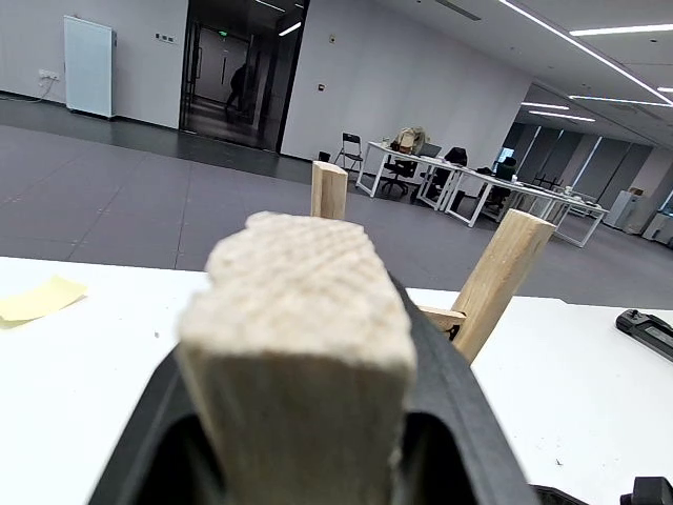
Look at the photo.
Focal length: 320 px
The estimated depth of the surface at (420, 480) from the camera is 2.4 inches.
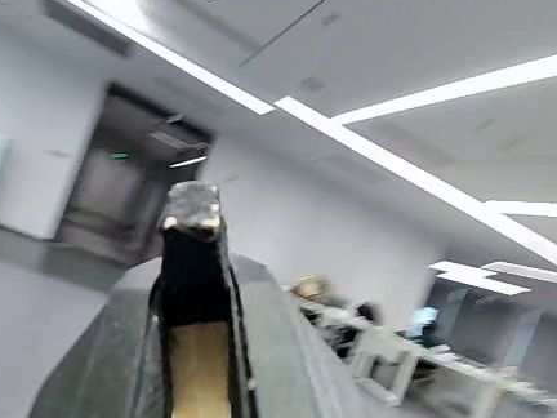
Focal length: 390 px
The estimated depth of the surface at (127, 342) from the camera is 2.3 inches.
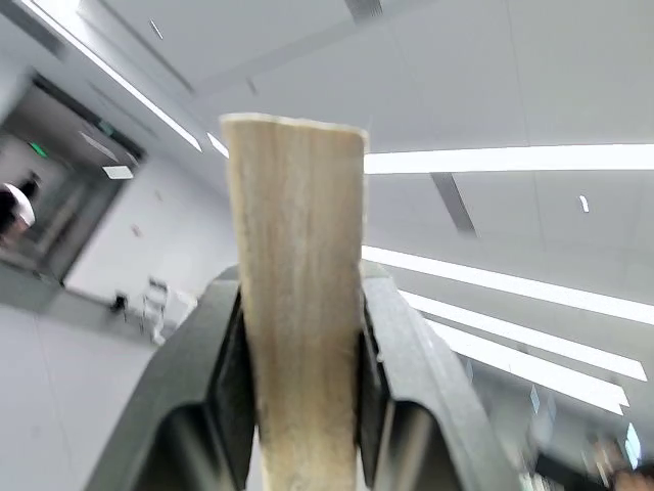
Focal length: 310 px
The estimated depth of the surface at (297, 415) from the camera is 2.9 inches.
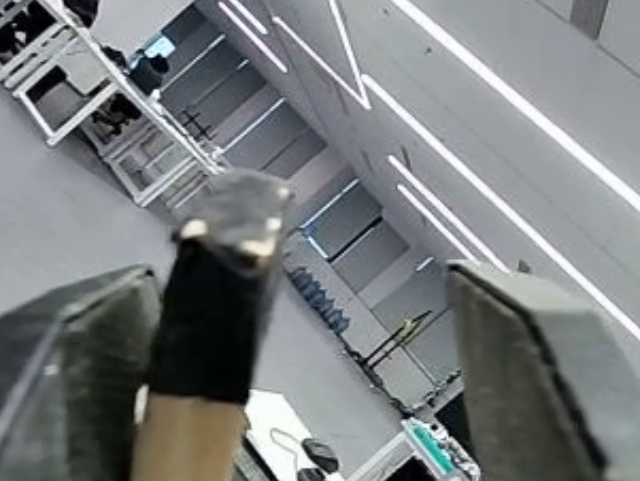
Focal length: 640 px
The estimated depth of the surface at (113, 390) from the camera is 3.2 inches.
